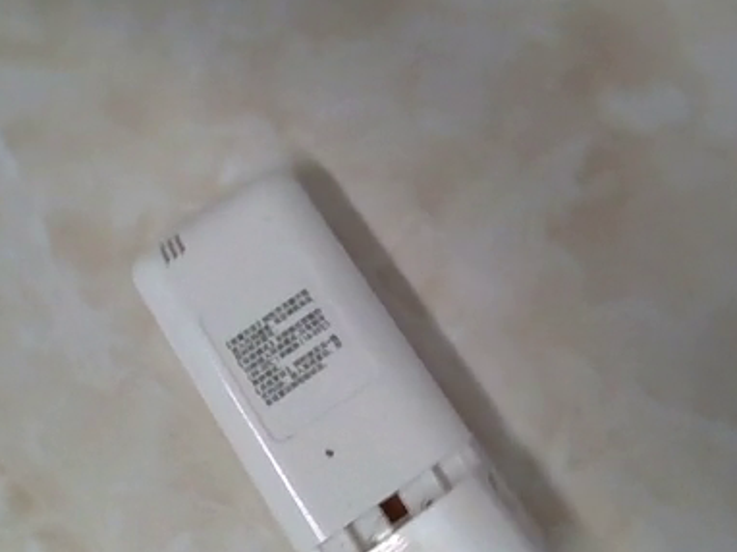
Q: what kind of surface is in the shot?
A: It's a mottled beige and grey surface that looks like marble or stone tile.
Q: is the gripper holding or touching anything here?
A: No gripper fingers are clearly visible, so I can't see it holding or touching anything.
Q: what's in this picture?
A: A white, rounded plastic device with a block of dark printed text on it, lying on a mottled beige and grey surface.
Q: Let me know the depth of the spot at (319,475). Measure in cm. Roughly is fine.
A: 19 cm
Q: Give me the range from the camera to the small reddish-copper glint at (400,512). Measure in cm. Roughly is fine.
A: 19 cm
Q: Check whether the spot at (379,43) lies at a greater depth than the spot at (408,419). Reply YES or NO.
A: YES
